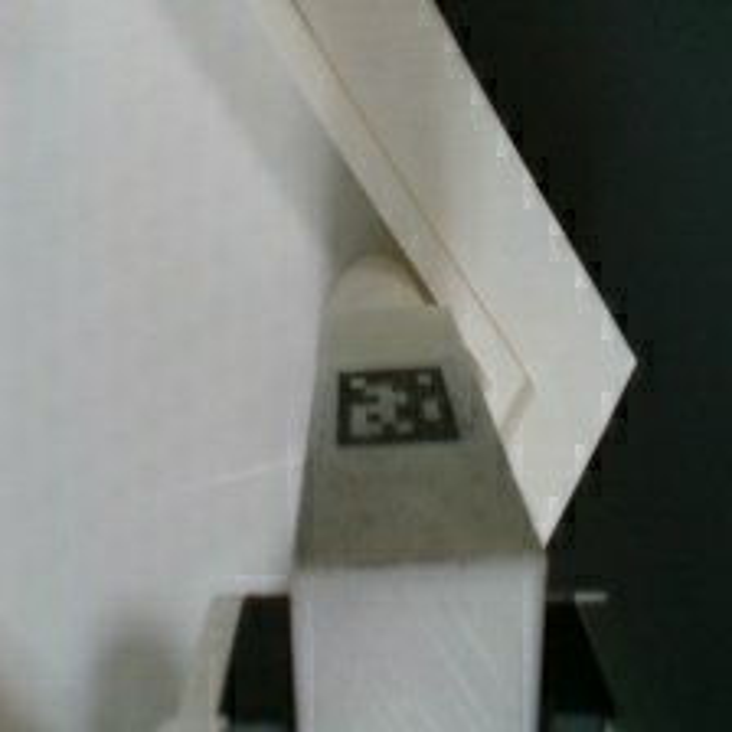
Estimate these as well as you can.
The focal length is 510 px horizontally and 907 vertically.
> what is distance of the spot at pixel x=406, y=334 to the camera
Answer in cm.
From the look of it, the spot at pixel x=406, y=334 is 10.1 centimetres from the camera.
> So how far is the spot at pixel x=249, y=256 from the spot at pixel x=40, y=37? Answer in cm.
The spot at pixel x=249, y=256 and the spot at pixel x=40, y=37 sit about 5.9 centimetres from each other.
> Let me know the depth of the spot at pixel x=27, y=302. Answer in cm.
From the lens, the spot at pixel x=27, y=302 is about 14.0 centimetres away.
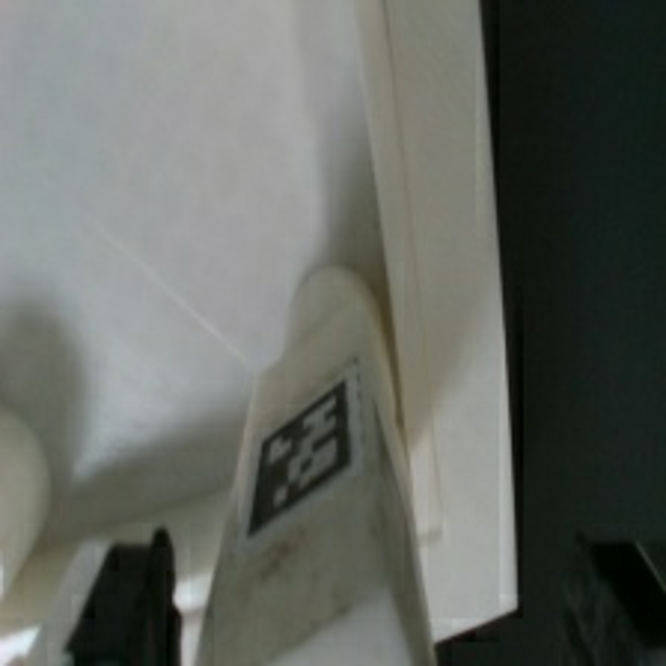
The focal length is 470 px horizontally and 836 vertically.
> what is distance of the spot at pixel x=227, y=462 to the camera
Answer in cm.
From the look of it, the spot at pixel x=227, y=462 is 15.8 centimetres from the camera.
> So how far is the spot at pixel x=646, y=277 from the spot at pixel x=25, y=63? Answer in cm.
The spot at pixel x=646, y=277 and the spot at pixel x=25, y=63 sit about 19.0 centimetres from each other.
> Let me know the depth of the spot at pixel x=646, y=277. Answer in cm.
From the lens, the spot at pixel x=646, y=277 is about 14.9 centimetres away.
